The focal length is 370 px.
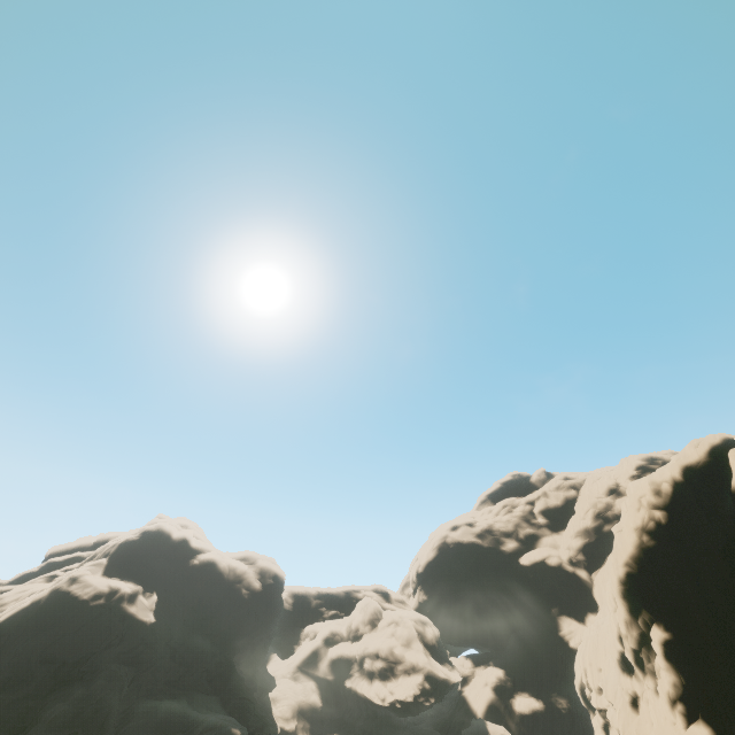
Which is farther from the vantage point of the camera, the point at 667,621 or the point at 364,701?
the point at 364,701

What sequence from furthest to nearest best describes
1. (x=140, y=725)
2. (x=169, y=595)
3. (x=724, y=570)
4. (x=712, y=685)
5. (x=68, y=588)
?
(x=169, y=595) → (x=68, y=588) → (x=140, y=725) → (x=724, y=570) → (x=712, y=685)

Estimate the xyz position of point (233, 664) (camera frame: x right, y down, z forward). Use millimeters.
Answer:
(-21377, 47434, 58719)

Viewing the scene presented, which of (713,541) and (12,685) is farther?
(12,685)

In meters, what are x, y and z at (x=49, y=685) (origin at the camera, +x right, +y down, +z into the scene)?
(-37.07, 37.07, 42.91)

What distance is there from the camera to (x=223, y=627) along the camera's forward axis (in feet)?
202

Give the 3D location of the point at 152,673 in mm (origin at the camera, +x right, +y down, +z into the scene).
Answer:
(-29773, 42317, 50812)

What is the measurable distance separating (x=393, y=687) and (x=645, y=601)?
60.1 metres

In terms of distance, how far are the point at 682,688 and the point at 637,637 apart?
12.2ft

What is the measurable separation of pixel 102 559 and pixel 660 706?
70379 millimetres

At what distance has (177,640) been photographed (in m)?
55.6

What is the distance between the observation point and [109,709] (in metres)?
41.9

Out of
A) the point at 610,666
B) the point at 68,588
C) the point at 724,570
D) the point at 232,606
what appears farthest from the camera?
the point at 232,606

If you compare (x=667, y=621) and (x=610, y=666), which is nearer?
(x=667, y=621)

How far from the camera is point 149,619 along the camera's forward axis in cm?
5206

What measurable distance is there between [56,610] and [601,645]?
68.4 metres

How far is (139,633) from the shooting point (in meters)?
50.4

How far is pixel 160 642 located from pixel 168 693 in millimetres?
6480

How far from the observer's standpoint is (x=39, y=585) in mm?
55812

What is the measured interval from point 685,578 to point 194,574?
70.1 m

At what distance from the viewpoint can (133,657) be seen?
4950 centimetres

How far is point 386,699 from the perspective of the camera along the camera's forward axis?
6612cm

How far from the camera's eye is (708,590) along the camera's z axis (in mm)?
26516
